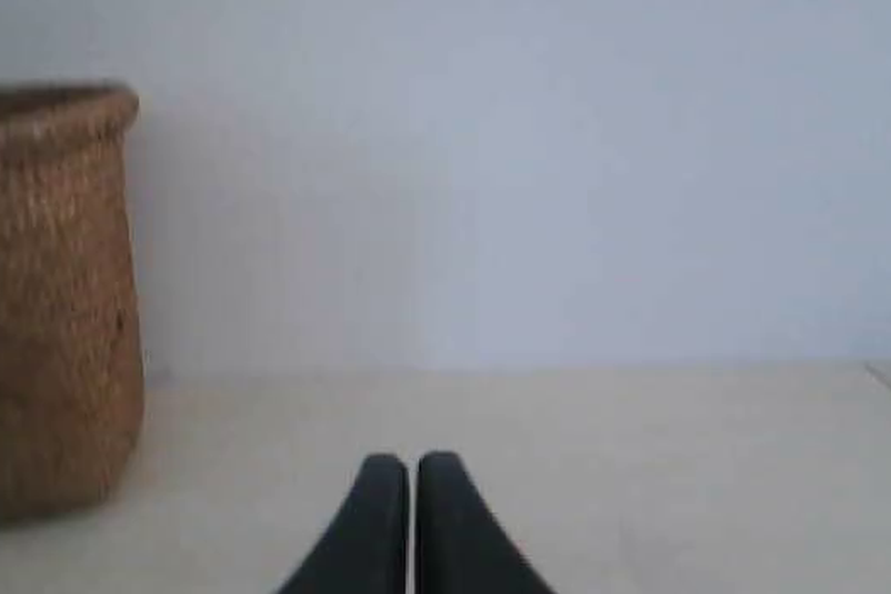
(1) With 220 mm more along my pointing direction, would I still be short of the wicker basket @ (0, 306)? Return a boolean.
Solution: True
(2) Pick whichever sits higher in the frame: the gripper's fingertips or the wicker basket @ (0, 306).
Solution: The wicker basket @ (0, 306)
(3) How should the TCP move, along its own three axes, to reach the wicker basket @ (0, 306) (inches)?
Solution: Left by 9.0 in, down by 4.1 in, forward by 13.2 in
